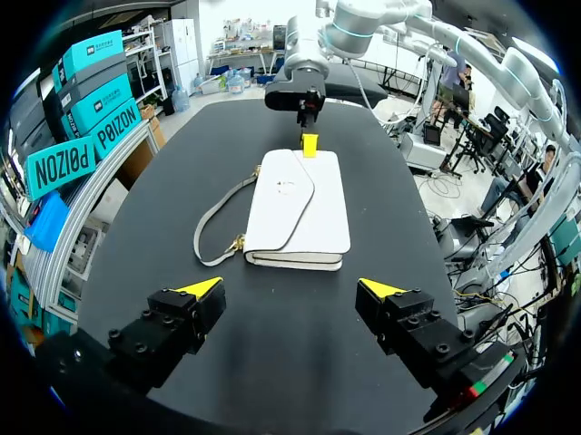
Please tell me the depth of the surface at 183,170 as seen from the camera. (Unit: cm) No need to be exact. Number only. 39
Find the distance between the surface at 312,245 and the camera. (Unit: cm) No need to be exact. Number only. 22
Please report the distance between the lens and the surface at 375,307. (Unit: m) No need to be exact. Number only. 0.08
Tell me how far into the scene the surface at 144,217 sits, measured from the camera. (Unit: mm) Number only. 310
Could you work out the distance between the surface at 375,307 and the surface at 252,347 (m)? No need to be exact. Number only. 0.19
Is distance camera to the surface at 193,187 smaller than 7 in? no
